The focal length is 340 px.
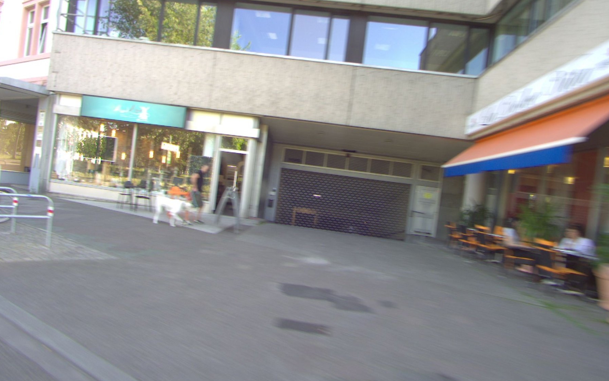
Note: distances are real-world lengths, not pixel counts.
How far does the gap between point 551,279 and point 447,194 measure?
8.43 metres

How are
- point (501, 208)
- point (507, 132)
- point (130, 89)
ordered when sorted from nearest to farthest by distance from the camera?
1. point (507, 132)
2. point (501, 208)
3. point (130, 89)

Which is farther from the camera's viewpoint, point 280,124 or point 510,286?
point 280,124

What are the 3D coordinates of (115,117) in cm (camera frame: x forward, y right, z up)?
(1162, -655, 242)

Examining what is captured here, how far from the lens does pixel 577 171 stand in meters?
10.1

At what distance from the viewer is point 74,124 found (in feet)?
41.7

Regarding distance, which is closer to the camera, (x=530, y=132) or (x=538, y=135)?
(x=538, y=135)

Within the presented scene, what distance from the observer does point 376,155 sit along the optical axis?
47.0ft

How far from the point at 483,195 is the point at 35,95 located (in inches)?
644

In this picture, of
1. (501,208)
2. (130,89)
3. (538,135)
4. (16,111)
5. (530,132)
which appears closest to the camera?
(538,135)

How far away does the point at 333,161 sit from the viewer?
14339 millimetres

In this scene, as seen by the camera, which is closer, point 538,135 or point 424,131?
point 538,135

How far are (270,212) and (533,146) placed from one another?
10.1 meters

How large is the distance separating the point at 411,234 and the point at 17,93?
15.9 metres

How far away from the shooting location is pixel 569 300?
5802 millimetres

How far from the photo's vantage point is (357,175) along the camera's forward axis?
562 inches

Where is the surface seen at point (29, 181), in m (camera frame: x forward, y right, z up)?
(15.38, -12.70, 0.39)

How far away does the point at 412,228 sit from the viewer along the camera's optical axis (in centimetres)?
1408

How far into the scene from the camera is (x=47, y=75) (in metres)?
11.8

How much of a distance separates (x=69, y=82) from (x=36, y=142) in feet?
9.47

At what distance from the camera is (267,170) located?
13861 mm

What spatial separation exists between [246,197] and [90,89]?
21.5 ft

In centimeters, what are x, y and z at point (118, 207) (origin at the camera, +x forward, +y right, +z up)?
(1107, -616, -54)
